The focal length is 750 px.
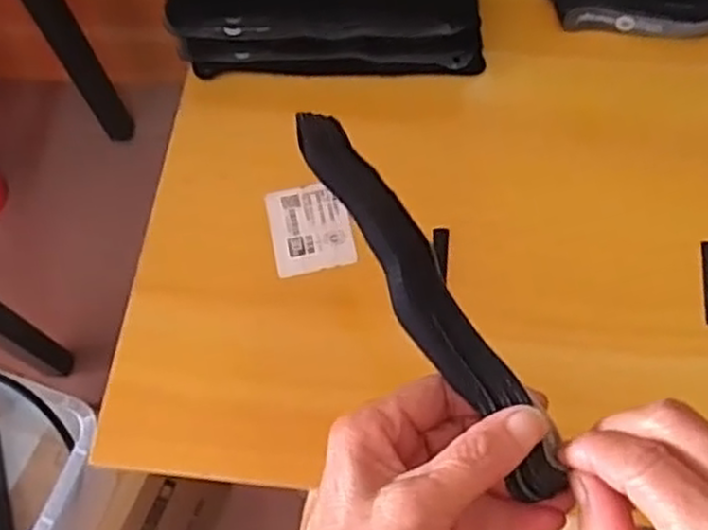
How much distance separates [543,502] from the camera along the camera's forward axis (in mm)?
276

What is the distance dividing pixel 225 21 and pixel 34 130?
2.563 feet

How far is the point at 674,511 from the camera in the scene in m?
0.22

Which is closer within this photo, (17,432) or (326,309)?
(326,309)

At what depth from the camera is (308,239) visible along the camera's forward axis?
0.47 meters

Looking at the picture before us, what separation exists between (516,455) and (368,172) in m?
0.14

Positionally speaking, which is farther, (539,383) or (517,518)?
(539,383)

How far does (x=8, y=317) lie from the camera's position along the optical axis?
0.77m

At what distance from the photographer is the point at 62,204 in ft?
3.49

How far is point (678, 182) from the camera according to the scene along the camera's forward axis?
0.48 metres

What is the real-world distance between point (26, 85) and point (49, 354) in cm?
49.8

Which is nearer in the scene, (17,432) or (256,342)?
(256,342)

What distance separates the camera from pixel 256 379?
0.44 m

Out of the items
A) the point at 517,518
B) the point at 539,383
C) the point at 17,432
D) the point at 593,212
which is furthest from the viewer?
the point at 17,432

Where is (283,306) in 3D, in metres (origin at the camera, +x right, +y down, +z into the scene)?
(-0.042, 0.024, 0.451)

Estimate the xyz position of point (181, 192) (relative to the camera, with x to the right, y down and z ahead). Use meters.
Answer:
(-0.109, -0.046, 0.475)

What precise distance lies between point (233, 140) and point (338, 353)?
6.21 inches

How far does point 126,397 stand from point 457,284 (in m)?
0.20

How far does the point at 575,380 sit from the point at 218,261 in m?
0.22

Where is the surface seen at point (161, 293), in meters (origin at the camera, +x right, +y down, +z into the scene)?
(-0.114, 0.017, 0.448)

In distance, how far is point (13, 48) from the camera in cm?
107.5

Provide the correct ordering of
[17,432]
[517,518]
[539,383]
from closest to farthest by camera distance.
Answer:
[517,518] < [539,383] < [17,432]

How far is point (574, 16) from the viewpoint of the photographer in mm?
508
